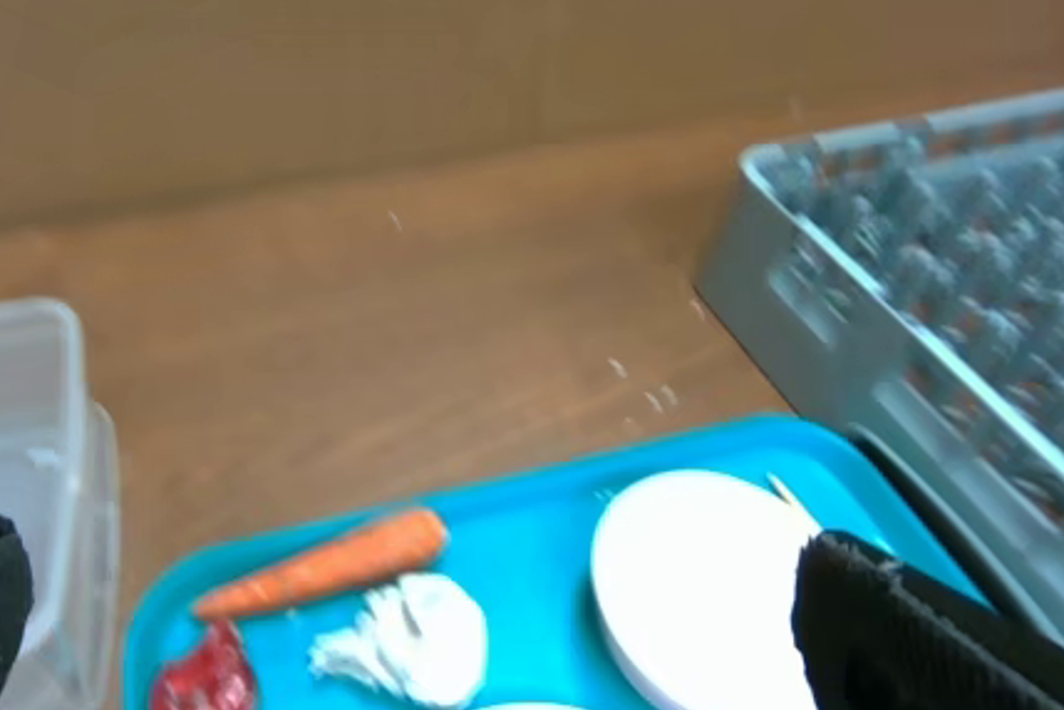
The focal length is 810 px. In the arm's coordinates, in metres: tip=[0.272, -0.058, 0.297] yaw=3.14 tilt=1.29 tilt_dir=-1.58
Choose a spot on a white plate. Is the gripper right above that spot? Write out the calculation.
White plate: pixel (700, 537)
Where the gripper would land: below the image
Error right in the image ≈ 0.150 m
Error up in the image ≈ 0.155 m
Image right, in the arm's axes = (cos(yaw), sin(yaw)) = (cos(3.14), sin(3.14)) = (-1.000, 0.002)
Image up, in the arm's axes = (-sin(yaw), cos(yaw)) = (-0.002, -1.000)
Move = error right × image right + error up × image up = 0.150 × (-1.000, 0.002) + 0.155 × (-0.002, -1.000) = (-0.150, -0.155) m
Goal = tip + move = (0.272, -0.058) + (-0.150, -0.155) = (0.122, -0.213) m
Distance to move = √((-0.150)² + (-0.155)²) = 0.216 m
Lined up (within 0.02 m)? 0.216 ≥ 0.02, so no
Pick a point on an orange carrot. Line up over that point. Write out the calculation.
Orange carrot: pixel (398, 544)
Where the gripper would land: below the image
Error right in the image ≈ 0.005 m
Error up in the image ≈ 0.159 m
Image right, in the arm's axes = (cos(yaw), sin(yaw)) = (cos(3.14), sin(3.14)) = (-1.000, 0.002)
Image up, in the arm's axes = (-sin(yaw), cos(yaw)) = (-0.002, -1.000)
Move = error right × image right + error up × image up = 0.005 × (-1.000, 0.002) + 0.159 × (-0.002, -1.000) = (-0.005, -0.159) m
Goal = tip + move = (0.272, -0.058) + (-0.005, -0.159) = (0.267, -0.217) m
Distance to move = √((-0.005)² + (-0.159)²) = 0.159 m
Lined up before moving (within 0.02 m)? 0.159 ≥ 0.02, so no
